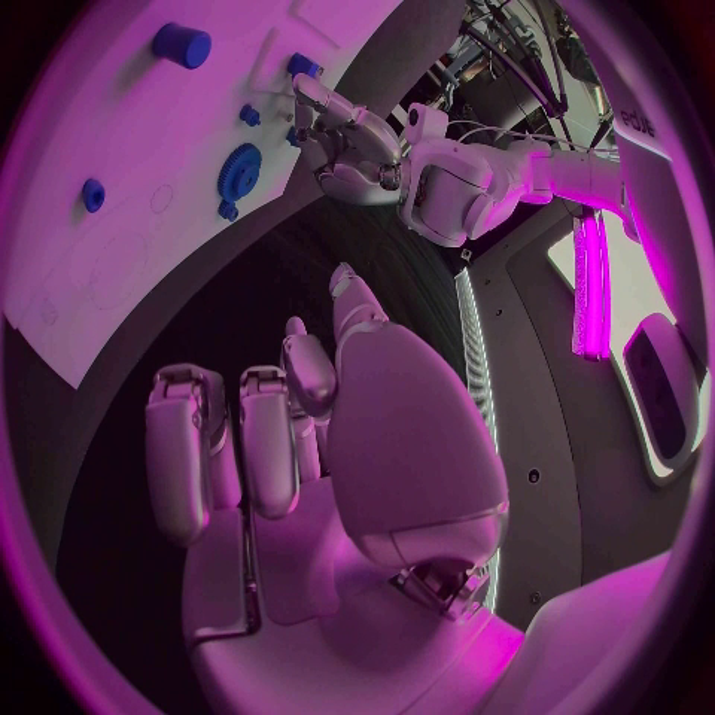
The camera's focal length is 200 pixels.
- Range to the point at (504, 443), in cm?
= 125.7
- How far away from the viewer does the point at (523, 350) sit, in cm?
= 144.2
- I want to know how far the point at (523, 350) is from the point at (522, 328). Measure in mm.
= 218
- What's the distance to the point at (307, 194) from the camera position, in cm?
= 47.8
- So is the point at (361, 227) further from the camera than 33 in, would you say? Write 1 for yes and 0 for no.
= 1
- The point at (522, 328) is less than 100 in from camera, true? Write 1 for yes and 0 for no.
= 1
